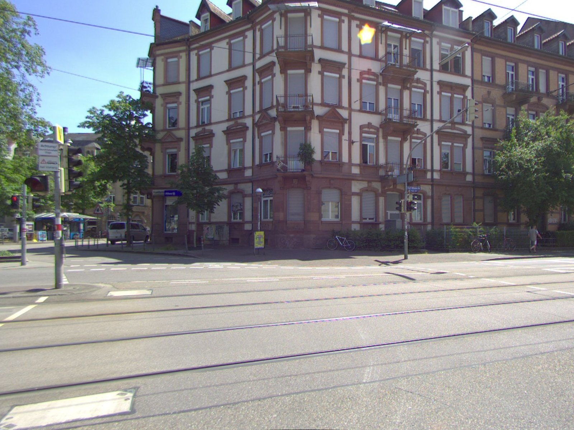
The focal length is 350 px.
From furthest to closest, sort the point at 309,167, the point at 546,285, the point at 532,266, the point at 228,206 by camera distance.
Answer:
the point at 228,206 → the point at 309,167 → the point at 532,266 → the point at 546,285

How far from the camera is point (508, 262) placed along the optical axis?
14.8 m

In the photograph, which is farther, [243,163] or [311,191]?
[243,163]

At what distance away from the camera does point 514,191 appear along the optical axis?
884 inches

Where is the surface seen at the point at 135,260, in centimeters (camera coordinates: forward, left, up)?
(1816, 755, -219)

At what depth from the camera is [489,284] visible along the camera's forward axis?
9.31 meters

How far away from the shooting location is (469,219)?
26.4 metres

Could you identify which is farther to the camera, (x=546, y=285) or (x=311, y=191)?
(x=311, y=191)

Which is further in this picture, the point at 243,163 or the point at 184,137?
the point at 184,137

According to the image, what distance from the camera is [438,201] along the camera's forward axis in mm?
25574

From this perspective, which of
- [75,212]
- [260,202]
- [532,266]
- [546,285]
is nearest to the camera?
[546,285]

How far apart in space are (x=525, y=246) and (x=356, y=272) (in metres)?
14.5

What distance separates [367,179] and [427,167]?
5267 millimetres

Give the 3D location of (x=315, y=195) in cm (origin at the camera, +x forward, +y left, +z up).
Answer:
(2257, -185, 118)

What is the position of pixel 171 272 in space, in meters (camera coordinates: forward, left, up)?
(12.75, 4.09, -1.96)

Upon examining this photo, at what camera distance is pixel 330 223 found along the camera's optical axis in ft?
75.0

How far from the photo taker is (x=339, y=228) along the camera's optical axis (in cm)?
2303

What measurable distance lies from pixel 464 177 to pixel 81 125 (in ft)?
93.4

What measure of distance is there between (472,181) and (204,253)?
67.8 ft

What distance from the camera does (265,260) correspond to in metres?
17.2

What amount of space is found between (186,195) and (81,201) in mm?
34607

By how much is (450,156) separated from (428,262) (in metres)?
13.0

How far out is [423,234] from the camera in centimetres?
2263
